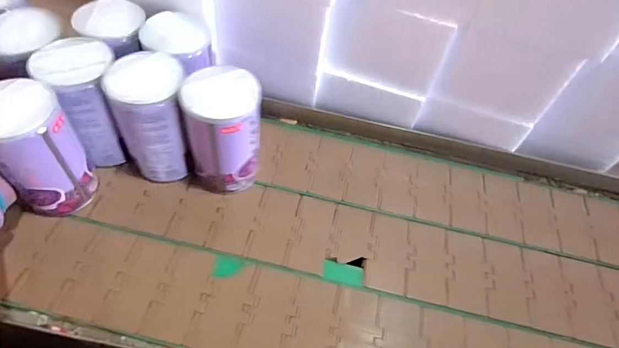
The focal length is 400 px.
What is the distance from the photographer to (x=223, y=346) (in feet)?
1.048

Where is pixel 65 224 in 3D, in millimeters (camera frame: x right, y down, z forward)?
(-224, 47, 367)

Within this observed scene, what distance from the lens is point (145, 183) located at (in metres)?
0.403

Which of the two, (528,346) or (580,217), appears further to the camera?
(580,217)

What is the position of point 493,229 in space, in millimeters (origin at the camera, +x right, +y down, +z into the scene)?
(192, 58, 416)

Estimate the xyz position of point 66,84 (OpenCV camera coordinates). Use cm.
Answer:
(-19.6, -7.2, 32.3)

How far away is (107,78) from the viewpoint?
32.9 cm

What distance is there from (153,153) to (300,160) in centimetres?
15.4

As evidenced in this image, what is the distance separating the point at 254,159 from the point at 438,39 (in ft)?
0.679

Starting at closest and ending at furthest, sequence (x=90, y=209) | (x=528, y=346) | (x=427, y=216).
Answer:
(x=528, y=346)
(x=90, y=209)
(x=427, y=216)

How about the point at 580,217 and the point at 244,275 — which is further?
the point at 580,217

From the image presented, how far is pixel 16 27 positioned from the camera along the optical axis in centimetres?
35.7

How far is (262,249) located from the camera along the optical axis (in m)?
0.376

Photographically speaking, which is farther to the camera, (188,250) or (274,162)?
(274,162)

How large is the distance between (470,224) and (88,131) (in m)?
0.384

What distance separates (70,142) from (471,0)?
358 millimetres

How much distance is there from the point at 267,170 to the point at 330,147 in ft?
0.261

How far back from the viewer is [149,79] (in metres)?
0.333

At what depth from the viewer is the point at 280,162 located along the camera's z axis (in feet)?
1.445

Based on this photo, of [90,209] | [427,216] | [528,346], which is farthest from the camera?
[427,216]

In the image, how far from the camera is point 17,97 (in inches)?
12.12

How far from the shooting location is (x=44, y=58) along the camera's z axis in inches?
12.95

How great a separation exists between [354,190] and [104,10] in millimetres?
301
